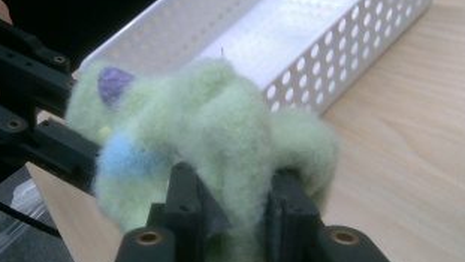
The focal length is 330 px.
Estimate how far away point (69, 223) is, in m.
0.327
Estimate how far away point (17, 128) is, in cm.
13.1
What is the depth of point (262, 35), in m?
0.381
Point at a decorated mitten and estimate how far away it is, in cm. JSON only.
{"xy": [192, 116], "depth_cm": 9.3}
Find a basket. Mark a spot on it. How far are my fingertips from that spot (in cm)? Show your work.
Where the fingertips would meet: at (222, 182), depth ≈ 11.2 cm
Basket: at (184, 30), depth ≈ 38.4 cm
Ahead = object depth - fingertip depth = 38.4 - 11.2 = 27.2 cm
Right of the fingertips ≈ -2.3 cm
Down from the fingertips ≈ -16.3 cm
Total distance = √(ahead² + right² + down²) = √(27.2² + (-2.3)² + (-16.3)²) = 31.8 cm
